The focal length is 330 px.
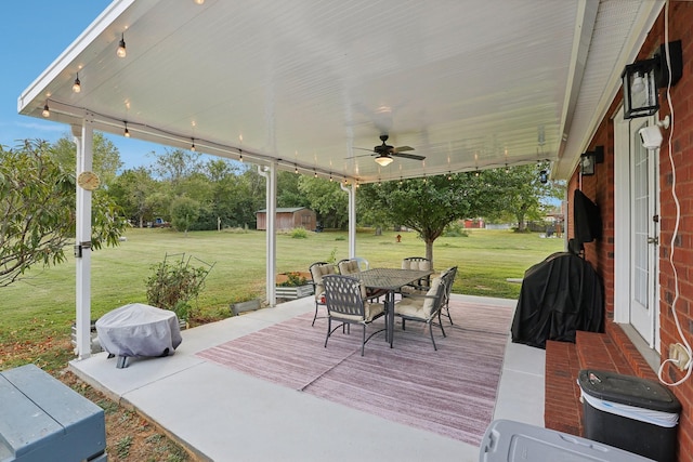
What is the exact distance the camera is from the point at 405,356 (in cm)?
370

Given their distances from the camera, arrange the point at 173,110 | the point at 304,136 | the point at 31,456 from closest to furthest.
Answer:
the point at 31,456 → the point at 173,110 → the point at 304,136

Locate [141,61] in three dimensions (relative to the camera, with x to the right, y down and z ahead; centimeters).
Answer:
(-161, -133, 258)

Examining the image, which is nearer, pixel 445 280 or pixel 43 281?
pixel 445 280

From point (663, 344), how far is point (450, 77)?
7.78ft

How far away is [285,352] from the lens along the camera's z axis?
151 inches

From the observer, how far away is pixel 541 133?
442cm

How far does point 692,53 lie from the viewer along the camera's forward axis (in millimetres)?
1377

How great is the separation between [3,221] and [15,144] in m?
0.84

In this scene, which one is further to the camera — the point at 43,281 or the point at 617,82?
the point at 43,281

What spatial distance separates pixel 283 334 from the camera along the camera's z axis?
4.46 metres

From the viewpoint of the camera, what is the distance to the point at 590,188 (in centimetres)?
424

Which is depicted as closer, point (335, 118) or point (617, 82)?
point (617, 82)

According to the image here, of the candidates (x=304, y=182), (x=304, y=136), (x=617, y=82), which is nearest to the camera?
(x=617, y=82)

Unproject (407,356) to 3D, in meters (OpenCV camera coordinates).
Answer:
(0.69, 1.41, 3.70)

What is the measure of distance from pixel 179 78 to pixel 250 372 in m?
2.83

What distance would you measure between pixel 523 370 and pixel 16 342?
595 cm

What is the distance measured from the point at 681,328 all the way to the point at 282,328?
419 cm

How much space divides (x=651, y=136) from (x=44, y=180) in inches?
210

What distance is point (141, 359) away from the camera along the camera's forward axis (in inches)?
139

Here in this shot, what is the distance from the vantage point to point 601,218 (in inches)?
138

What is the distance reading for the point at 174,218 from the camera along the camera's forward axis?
766cm

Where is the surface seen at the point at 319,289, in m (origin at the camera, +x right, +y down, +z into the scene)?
(-0.40, 0.87, 4.91)
